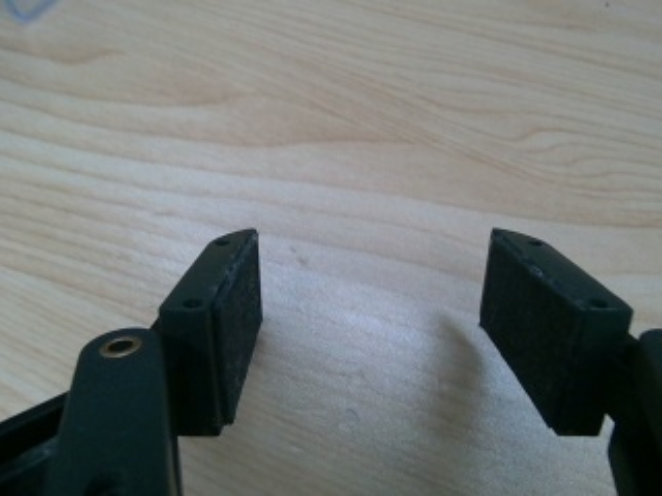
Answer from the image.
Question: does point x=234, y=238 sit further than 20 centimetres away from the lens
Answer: no

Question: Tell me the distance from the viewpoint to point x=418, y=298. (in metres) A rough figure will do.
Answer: 0.12 metres

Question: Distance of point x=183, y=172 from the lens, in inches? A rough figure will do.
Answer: 5 inches

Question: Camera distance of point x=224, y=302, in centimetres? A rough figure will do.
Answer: 7 centimetres

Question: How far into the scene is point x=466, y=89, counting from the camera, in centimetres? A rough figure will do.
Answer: 16 centimetres

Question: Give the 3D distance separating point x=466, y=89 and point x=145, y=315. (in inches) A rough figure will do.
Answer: 5 inches

